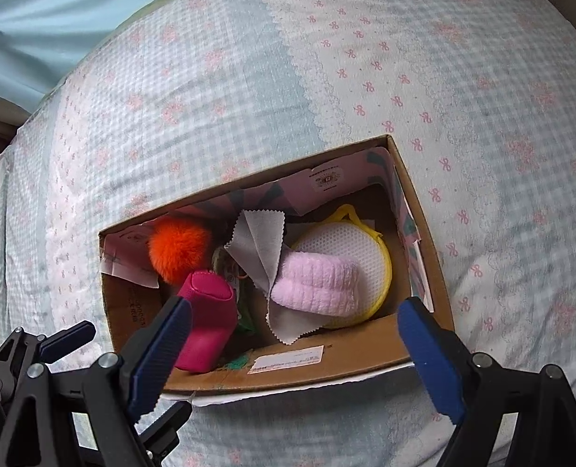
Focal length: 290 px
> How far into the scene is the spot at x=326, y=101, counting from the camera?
That's 32.7 cm.
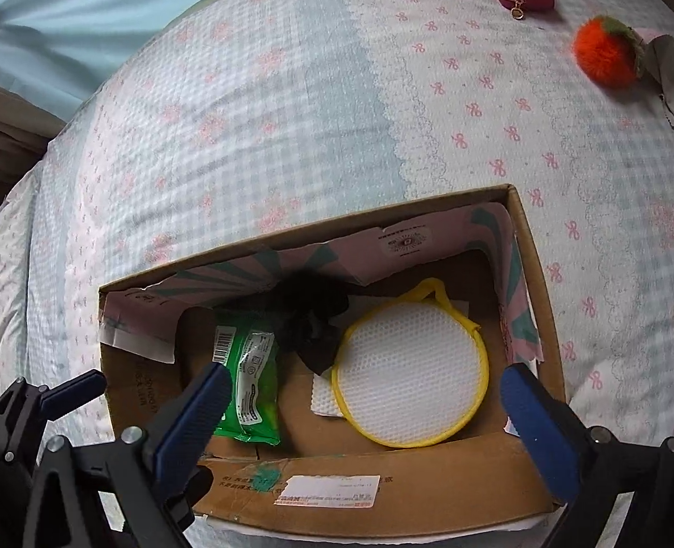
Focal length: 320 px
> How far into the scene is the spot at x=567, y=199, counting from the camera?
That's 20.0 cm.
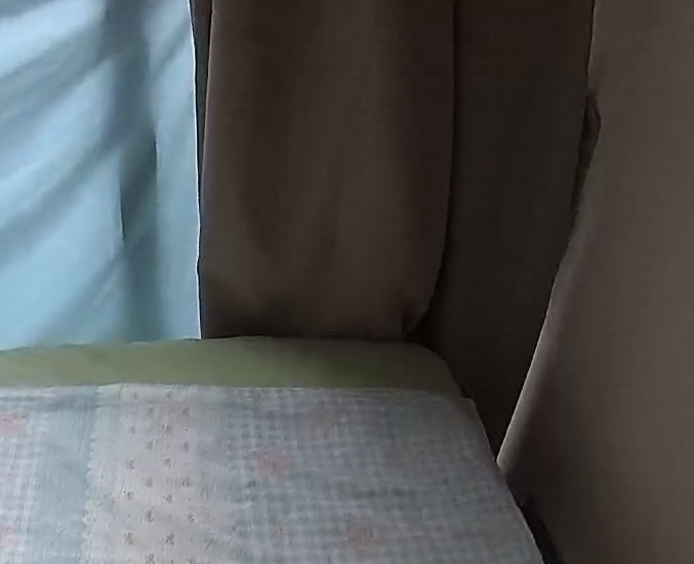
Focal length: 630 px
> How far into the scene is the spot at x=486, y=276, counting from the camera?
That's 100.9 cm.
